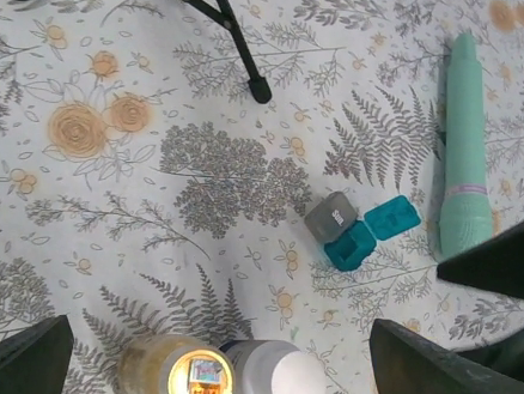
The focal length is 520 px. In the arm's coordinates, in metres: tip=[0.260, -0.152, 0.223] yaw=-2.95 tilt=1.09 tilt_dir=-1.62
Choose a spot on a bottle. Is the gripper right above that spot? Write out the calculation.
Bottle: pixel (278, 373)
Spot straight below the gripper: (87, 341)
Offset right in the image: about 0.094 m
Offset up in the image: about -0.018 m
Image right, in the arm's axes = (cos(yaw), sin(yaw)) = (cos(-2.95), sin(-2.95)) = (-0.982, -0.190)
Image up, in the arm's axes = (-sin(yaw), cos(yaw)) = (0.190, -0.982)
Move = offset right * image right + offset up * image up = 0.094 * (-0.982, -0.190) + (-0.018) * (0.190, -0.982) = (-0.096, 0.000) m
New position = tip + move = (0.260, -0.152) + (-0.096, 0.000) = (0.164, -0.152) m
Length of the move = sqrt((-0.096)^2 + 0.000^2) = 0.096 m
Lined up (within 0.02 m)? 0.096 >= 0.02, so no
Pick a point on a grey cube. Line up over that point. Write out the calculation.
Grey cube: pixel (330, 218)
Spot straight below the gripper: (87, 341)
Offset right in the image: about 0.180 m
Offset up in the image: about 0.099 m
Image right, in the arm's axes = (cos(yaw), sin(yaw)) = (cos(-2.95), sin(-2.95)) = (-0.982, -0.190)
Image up, in the arm's axes = (-sin(yaw), cos(yaw)) = (0.190, -0.982)
Move = offset right * image right + offset up * image up = 0.180 * (-0.982, -0.190) + 0.099 * (0.190, -0.982) = (-0.158, -0.131) m
New position = tip + move = (0.260, -0.152) + (-0.158, -0.131) = (0.102, -0.283) m
Length of the move = sqrt((-0.158)^2 + (-0.131)^2) = 0.205 m
Already lined up (within 0.02 m)? 0.205 >= 0.02, so no
